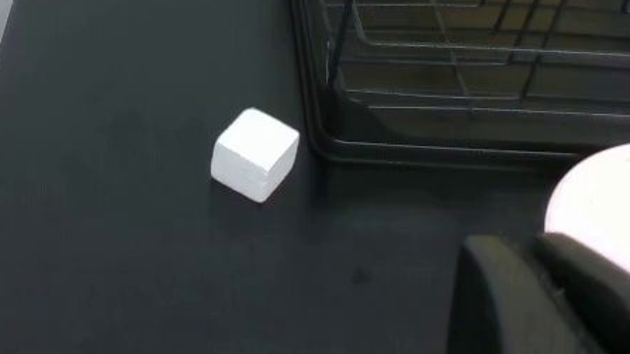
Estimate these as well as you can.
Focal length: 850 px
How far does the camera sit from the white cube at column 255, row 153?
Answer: 17.9 in.
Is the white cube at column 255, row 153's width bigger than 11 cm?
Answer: Nope.
